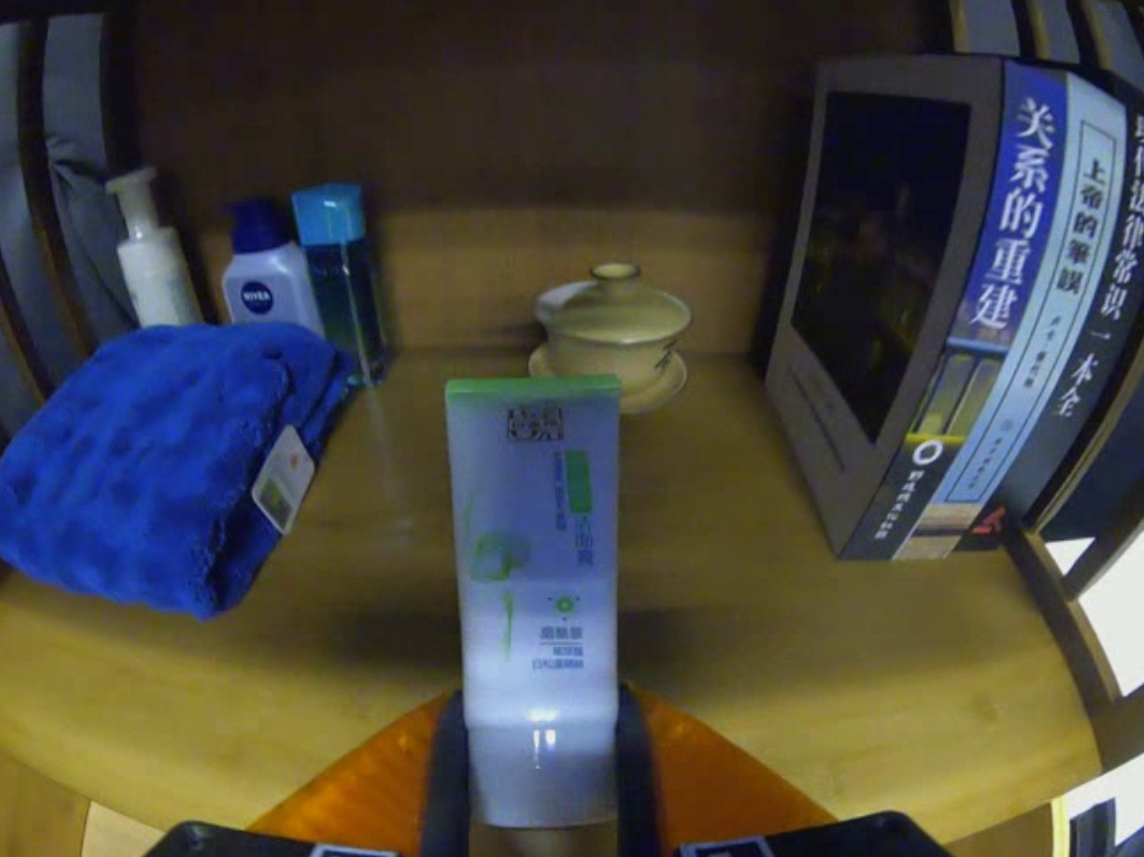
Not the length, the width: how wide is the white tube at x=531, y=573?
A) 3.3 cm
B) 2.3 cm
A)

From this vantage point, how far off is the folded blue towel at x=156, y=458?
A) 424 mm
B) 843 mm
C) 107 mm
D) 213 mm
D)

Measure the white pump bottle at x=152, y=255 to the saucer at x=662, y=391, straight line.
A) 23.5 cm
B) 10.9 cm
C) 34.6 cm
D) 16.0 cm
C)

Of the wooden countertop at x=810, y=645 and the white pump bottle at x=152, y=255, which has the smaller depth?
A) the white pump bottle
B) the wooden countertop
B)

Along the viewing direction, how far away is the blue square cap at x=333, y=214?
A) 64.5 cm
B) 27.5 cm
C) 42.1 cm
B)

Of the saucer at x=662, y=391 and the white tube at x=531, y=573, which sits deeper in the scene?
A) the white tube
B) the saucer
B)

